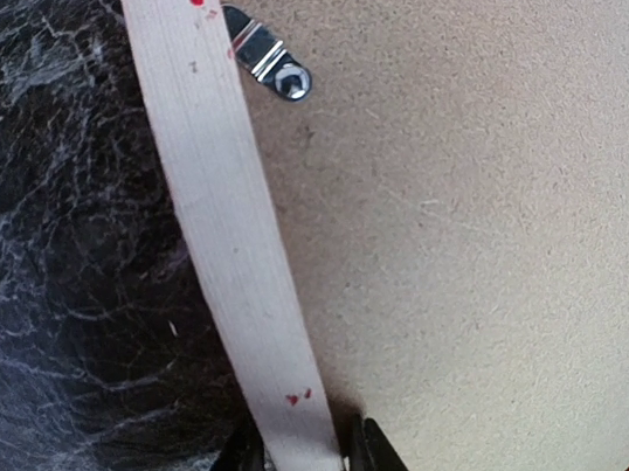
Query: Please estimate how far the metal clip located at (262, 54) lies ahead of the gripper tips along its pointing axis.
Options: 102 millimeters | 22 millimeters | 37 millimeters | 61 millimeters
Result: 22 millimeters
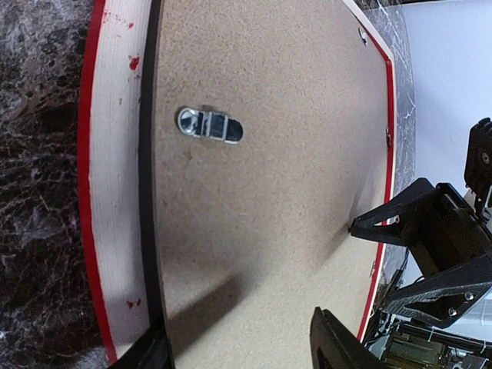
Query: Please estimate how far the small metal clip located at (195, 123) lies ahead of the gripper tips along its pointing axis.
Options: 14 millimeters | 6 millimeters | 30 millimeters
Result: 30 millimeters
